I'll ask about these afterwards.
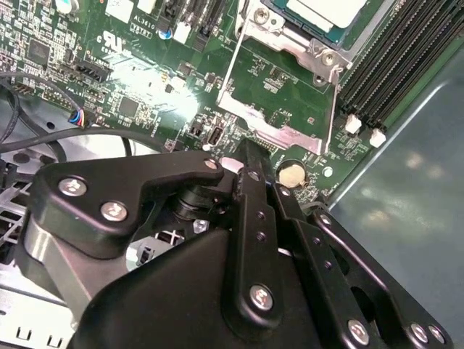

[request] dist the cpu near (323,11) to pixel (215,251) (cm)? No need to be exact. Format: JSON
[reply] {"value_cm": 14}
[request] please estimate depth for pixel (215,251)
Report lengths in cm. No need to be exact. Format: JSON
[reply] {"value_cm": 8}
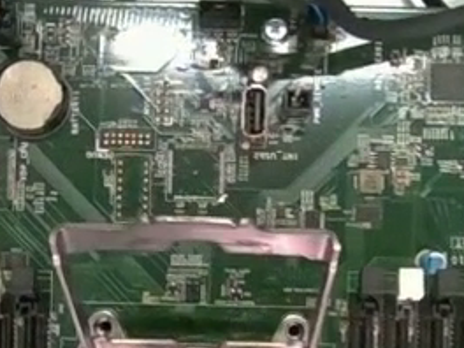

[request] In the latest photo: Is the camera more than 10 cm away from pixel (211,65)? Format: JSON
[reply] {"value": true}
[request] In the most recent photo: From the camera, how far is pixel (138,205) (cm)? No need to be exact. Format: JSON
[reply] {"value_cm": 21}
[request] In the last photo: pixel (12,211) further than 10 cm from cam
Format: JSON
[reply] {"value": true}
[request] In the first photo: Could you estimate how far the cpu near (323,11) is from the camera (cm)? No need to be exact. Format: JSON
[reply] {"value_cm": 16}
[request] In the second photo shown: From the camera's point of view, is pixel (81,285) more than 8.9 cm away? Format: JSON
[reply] {"value": true}
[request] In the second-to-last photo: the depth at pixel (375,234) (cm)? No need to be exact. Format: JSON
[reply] {"value_cm": 18}
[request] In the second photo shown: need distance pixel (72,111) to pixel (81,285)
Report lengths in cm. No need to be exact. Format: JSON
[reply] {"value_cm": 5}
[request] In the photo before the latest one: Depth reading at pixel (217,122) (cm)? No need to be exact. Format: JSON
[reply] {"value_cm": 20}
